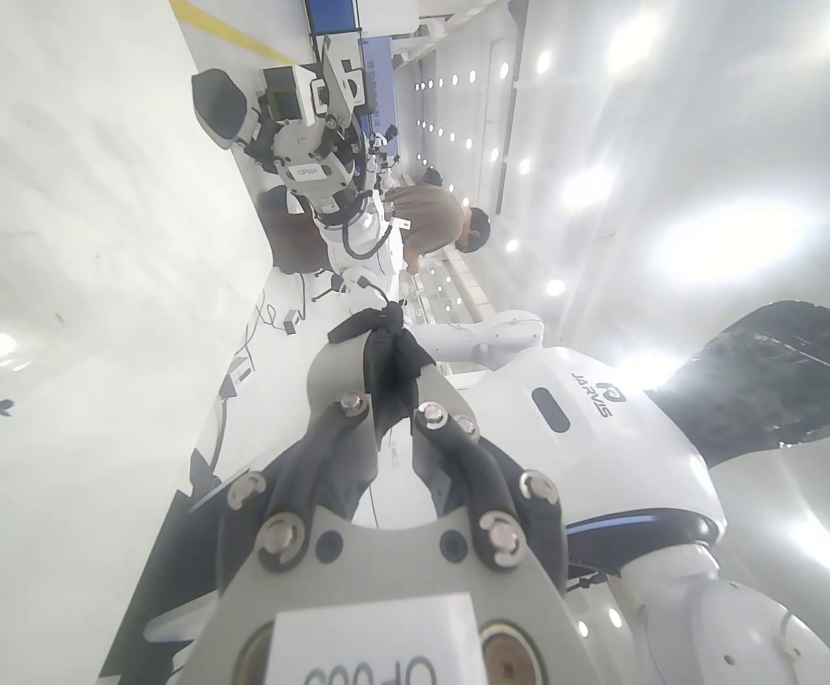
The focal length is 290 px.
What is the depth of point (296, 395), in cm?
240.8
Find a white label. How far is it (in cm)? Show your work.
Pixel: (425, 641)
Opposite edges: (272, 639), (478, 639)
Apparent size = 478 - 272 = 206 px
Actual size: about 3.2 cm
Distance = focal length * actual size / apparent size = 290 * 3.2 / 206 = 4.5 cm
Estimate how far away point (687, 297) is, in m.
3.556
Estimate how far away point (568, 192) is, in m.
4.609
